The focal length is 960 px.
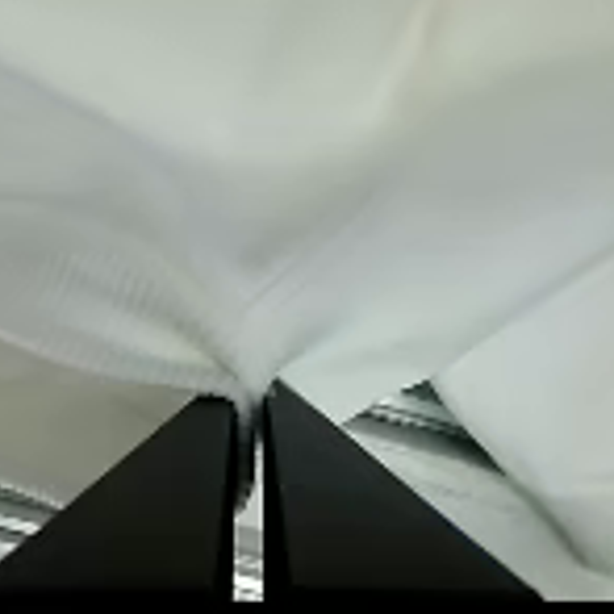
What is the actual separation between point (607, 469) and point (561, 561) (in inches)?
2.35

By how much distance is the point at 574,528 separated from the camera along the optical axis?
446mm

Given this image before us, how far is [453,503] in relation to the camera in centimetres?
45.3

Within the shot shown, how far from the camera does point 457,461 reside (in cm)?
44.6

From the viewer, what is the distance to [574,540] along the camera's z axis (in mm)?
454

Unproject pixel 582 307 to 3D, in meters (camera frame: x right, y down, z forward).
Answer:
(0.115, 0.000, 0.410)

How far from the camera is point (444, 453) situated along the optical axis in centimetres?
44.4

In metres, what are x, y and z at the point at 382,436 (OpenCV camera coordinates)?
(0.034, 0.059, 0.440)

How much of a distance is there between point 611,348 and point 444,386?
0.236 ft

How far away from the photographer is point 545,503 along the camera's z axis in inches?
17.40

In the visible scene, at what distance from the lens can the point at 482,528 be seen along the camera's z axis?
45.8 centimetres

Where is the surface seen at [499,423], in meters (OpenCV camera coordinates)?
(0.084, 0.051, 0.426)

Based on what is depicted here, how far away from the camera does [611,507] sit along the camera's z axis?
1.443 feet

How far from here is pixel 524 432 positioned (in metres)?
0.428

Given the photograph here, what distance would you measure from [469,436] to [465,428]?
14 mm
